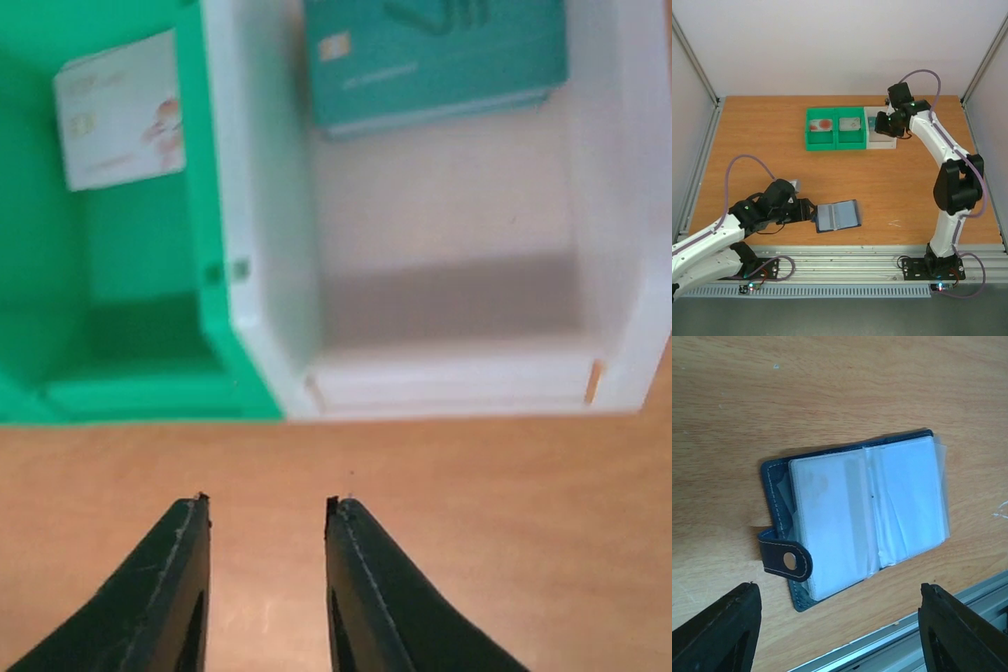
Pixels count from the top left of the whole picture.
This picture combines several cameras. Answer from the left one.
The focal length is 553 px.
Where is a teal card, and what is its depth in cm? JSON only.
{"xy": [435, 58], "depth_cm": 19.3}
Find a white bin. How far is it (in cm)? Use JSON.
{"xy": [450, 394], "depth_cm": 19.1}
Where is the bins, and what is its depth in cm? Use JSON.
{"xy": [149, 295], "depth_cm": 27.0}
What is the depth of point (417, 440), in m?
0.232
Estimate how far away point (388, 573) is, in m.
0.066
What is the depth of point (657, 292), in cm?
13.5
